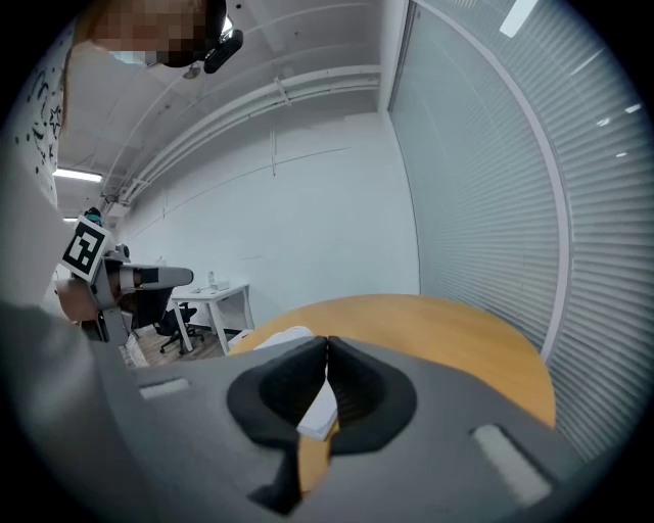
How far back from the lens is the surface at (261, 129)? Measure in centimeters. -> 170.4 cm
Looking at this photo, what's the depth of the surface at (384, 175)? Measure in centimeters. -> 153.3 cm
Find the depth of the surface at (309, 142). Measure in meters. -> 1.628 m
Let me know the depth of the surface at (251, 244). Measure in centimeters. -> 181.6 cm
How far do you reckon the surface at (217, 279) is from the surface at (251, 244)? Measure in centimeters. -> 81.5 cm
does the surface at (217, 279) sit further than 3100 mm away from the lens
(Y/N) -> N
